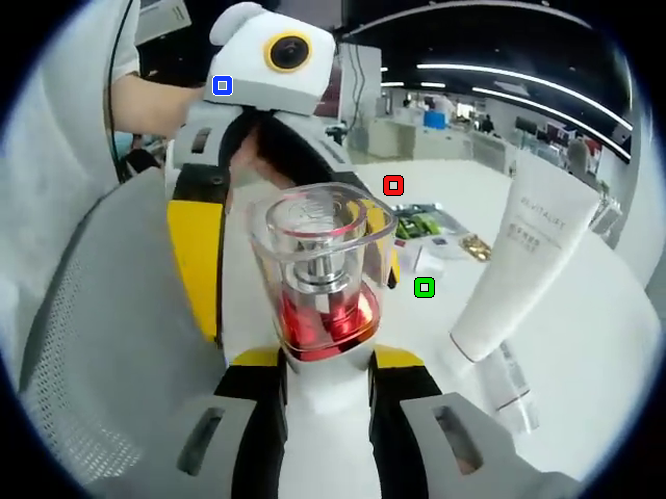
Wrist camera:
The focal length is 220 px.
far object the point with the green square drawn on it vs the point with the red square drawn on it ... point with the red square drawn on it
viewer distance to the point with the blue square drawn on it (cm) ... 8.7
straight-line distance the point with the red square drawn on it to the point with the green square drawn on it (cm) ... 35.5
